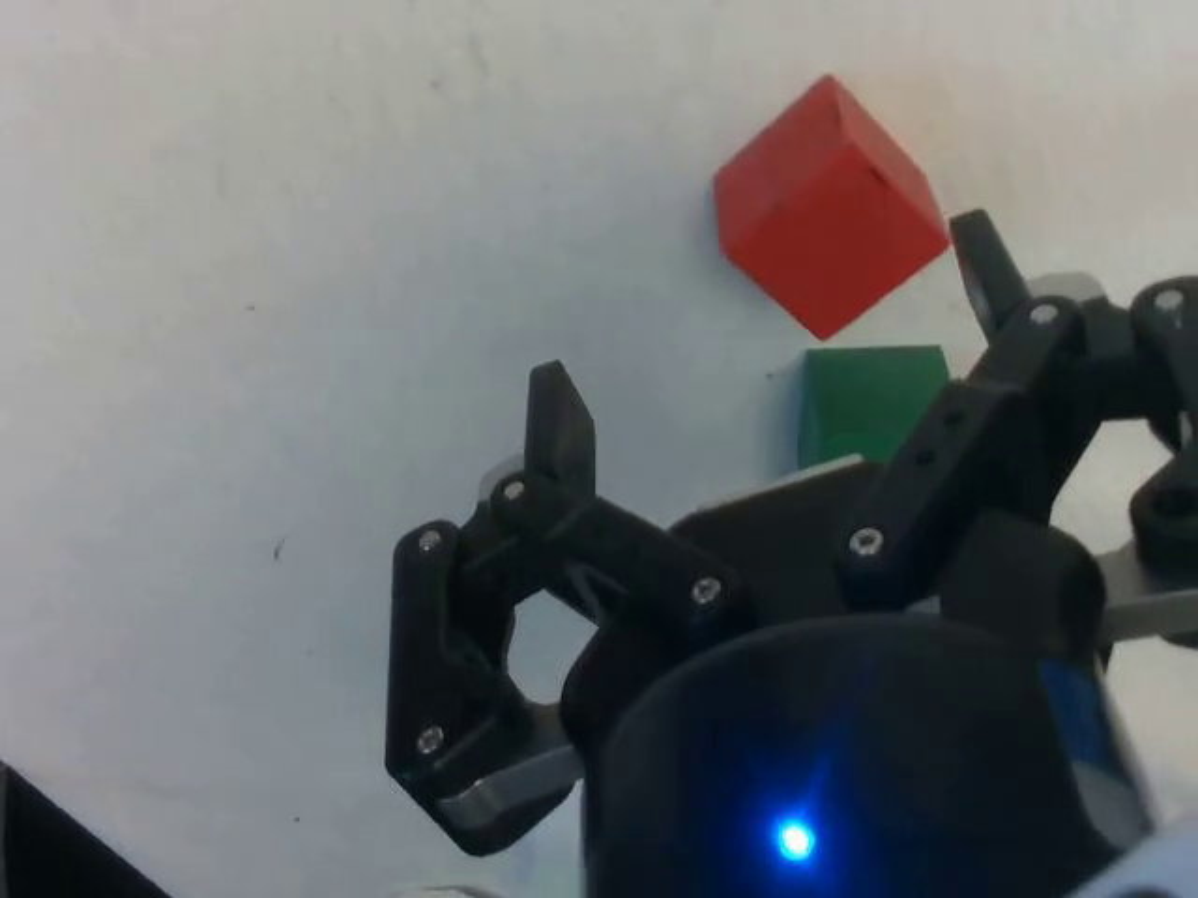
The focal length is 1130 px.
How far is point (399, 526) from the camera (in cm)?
48.2
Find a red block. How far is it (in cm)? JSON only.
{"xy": [830, 214], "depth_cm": 32.8}
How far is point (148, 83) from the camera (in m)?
0.360
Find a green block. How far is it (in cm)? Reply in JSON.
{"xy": [867, 397], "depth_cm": 39.8}
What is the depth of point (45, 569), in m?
0.506
